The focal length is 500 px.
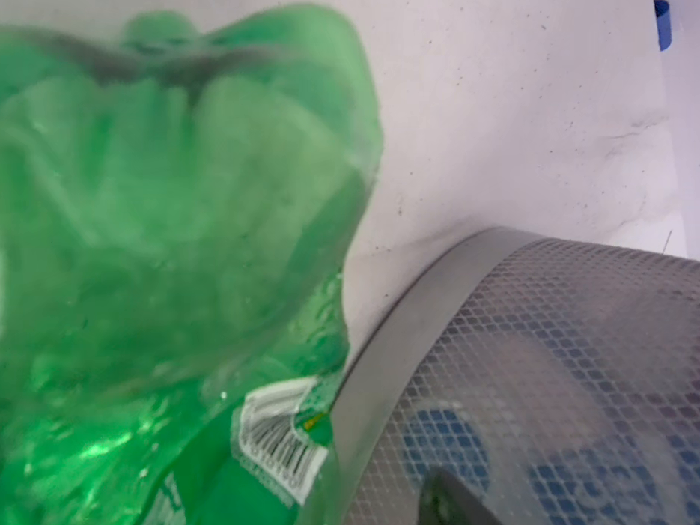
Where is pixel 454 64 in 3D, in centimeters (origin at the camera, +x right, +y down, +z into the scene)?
(3.0, -5.8, 16.4)

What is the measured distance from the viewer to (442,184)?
180mm

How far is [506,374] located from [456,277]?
0.114ft

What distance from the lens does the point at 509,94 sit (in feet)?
0.651

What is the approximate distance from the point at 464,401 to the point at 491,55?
0.104 metres

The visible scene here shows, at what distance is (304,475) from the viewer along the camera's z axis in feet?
0.360

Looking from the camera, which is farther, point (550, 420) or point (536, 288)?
point (536, 288)

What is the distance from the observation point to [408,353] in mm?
167

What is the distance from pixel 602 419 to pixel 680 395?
0.018 m

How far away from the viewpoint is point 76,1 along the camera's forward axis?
2.71 inches

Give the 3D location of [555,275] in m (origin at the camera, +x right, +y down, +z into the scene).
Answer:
(0.062, 0.003, 0.183)

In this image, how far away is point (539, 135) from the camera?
23.0 centimetres

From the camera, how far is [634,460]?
139 millimetres

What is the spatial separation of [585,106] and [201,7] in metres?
0.224

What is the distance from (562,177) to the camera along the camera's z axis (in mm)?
266

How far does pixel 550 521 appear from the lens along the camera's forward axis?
0.442 feet

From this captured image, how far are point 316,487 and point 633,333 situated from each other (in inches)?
3.95

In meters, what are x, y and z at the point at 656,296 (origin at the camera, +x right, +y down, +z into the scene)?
(0.084, 0.008, 0.173)

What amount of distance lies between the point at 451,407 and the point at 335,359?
0.054m
